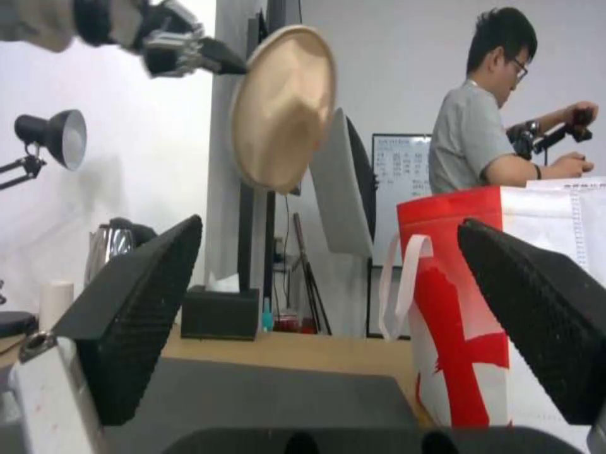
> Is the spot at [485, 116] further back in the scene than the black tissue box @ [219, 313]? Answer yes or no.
Yes
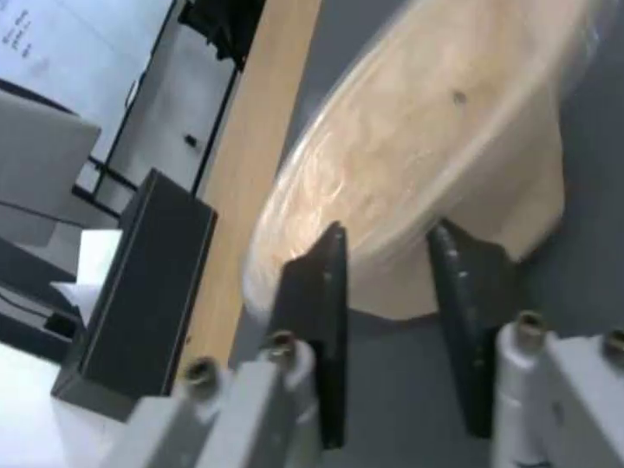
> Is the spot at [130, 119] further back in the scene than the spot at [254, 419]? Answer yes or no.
Yes
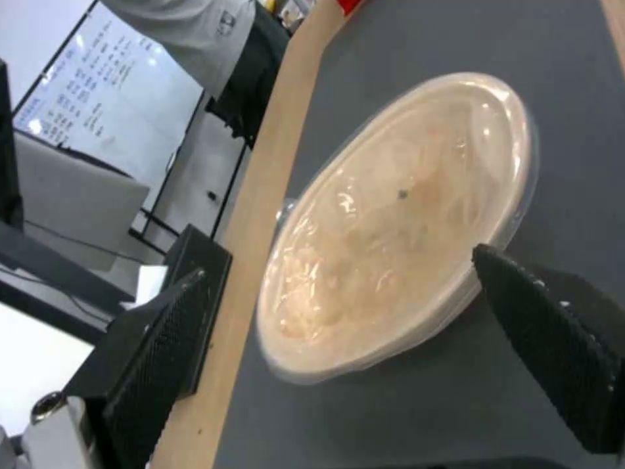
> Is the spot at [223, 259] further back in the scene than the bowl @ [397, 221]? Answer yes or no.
Yes
